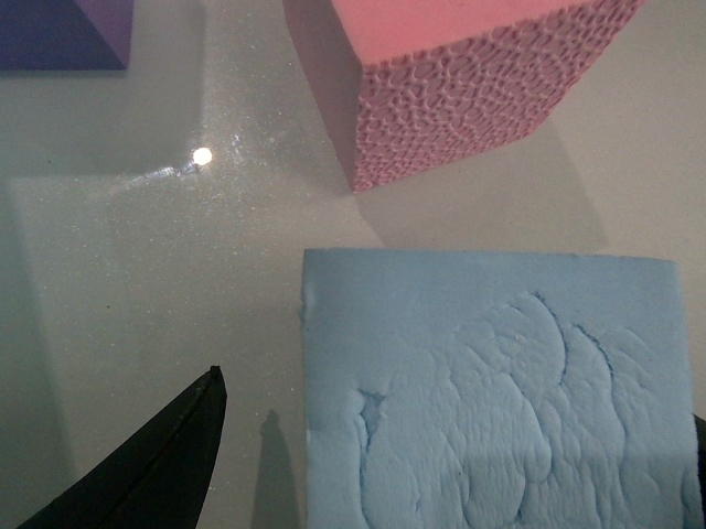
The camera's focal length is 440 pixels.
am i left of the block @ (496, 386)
Yes
